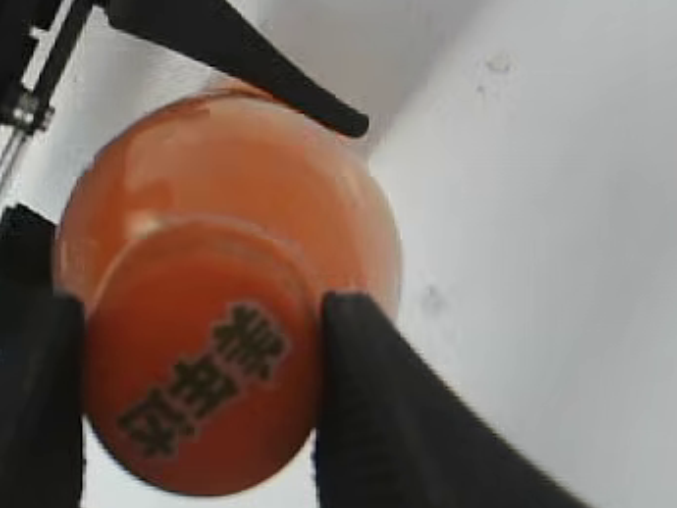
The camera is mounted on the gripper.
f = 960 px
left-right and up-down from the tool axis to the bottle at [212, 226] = 0.001m right, 0.019m up.
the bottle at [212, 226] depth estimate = 0.117m.
